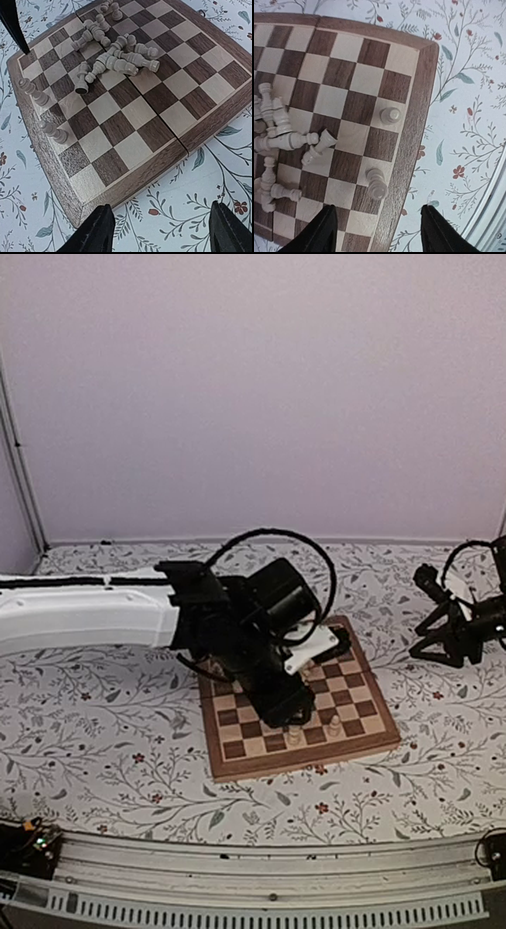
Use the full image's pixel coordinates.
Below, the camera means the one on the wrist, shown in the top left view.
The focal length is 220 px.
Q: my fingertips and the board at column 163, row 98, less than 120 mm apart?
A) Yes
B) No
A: B
